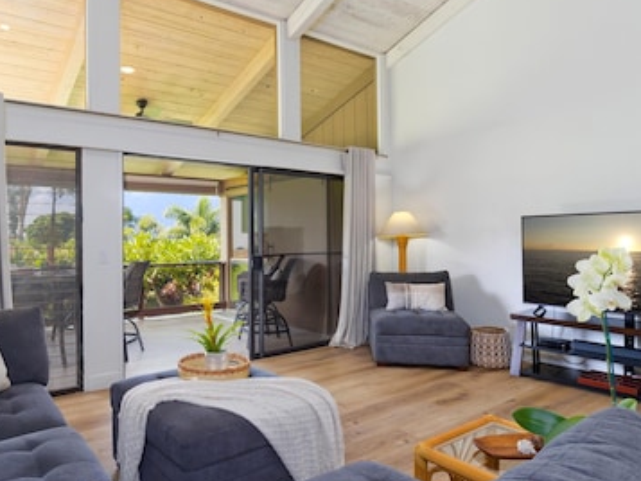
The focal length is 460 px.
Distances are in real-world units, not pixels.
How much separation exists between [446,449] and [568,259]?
9.14ft

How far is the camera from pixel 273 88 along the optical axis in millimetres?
4691

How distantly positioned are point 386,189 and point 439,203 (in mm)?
644

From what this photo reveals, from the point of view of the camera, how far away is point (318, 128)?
5.07m

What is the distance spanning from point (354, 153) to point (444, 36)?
1.53 metres

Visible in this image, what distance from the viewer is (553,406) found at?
11.7ft

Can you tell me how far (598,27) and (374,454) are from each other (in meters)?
3.89

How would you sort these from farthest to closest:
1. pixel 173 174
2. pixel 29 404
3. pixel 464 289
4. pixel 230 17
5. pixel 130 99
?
pixel 173 174 → pixel 464 289 → pixel 230 17 → pixel 130 99 → pixel 29 404

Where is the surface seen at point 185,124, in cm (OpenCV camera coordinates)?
(-119, -101, 380)

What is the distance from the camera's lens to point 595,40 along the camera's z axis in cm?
435

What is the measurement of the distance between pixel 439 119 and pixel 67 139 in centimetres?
384

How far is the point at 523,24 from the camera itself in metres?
4.71

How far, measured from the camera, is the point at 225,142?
4.10 metres

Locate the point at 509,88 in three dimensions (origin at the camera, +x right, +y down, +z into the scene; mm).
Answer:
(1677, -1427, 4808)

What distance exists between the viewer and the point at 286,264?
4.71 m

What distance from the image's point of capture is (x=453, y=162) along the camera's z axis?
521cm

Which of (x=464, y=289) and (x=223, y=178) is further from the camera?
(x=223, y=178)

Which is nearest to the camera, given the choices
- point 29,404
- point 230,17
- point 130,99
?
point 29,404

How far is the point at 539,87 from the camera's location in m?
4.64

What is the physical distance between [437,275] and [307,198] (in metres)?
1.50

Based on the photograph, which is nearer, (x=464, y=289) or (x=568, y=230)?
(x=568, y=230)

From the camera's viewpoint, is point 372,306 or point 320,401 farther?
point 372,306

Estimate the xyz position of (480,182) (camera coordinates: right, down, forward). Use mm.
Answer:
(1494, -580, 5012)
